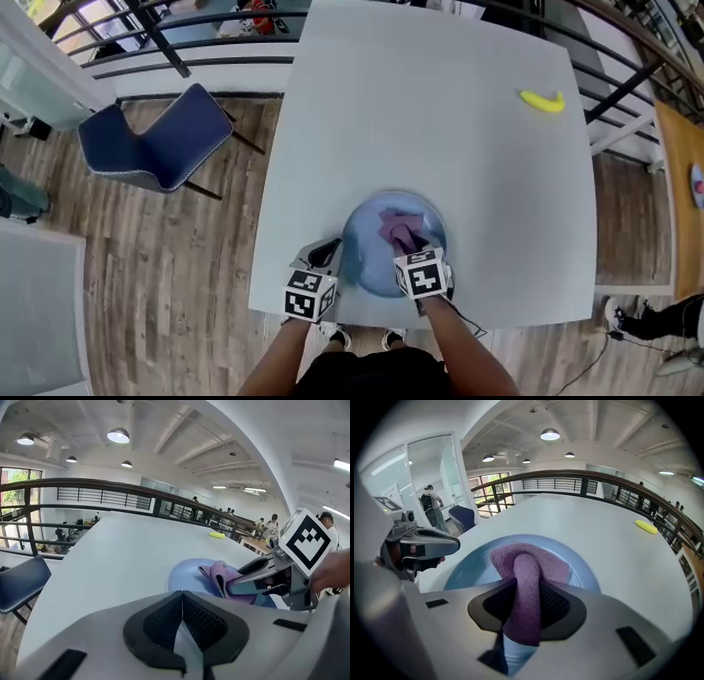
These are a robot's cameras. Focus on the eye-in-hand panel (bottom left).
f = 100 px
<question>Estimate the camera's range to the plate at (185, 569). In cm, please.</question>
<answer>24.4 centimetres, roughly.</answer>
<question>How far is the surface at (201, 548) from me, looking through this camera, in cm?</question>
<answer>It's roughly 46.2 centimetres from the lens.</answer>
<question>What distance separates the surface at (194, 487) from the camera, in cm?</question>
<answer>664.6 centimetres from the camera.</answer>
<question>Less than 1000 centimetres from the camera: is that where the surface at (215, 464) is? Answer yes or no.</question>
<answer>yes</answer>
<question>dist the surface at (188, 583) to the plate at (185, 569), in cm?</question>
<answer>It's about 4.3 centimetres.</answer>
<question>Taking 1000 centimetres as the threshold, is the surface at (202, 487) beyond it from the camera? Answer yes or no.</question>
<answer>no</answer>
